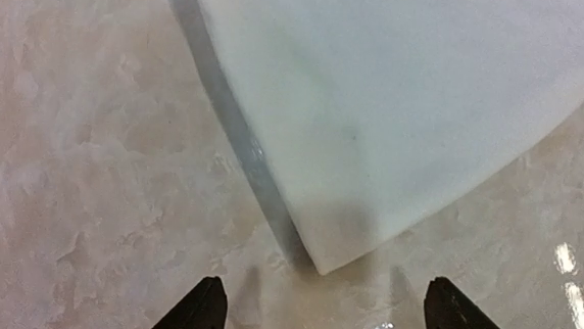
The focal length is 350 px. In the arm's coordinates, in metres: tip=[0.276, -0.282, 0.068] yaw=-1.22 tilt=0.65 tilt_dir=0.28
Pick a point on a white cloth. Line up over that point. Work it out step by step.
White cloth: pixel (409, 29)
Spot straight below the gripper: (318, 264)
Error right in the image ≈ 0.045 m
Error up in the image ≈ 0.112 m
Image right, in the arm's axes = (cos(yaw), sin(yaw)) = (cos(-1.22), sin(-1.22)) = (0.344, -0.939)
Image up, in the arm's axes = (-sin(yaw), cos(yaw)) = (0.939, 0.344)
Move = error right × image right + error up × image up = 0.045 × (0.344, -0.939) + 0.112 × (0.939, 0.344) = (0.121, -0.004) m
Target = tip + move = (0.276, -0.282) + (0.121, -0.004) = (0.397, -0.286) m
Length of the move = √(0.121² + (-0.004)²) = 0.121 m
Lined up already (within 0.02 m)? 0.121 ≥ 0.02, so no
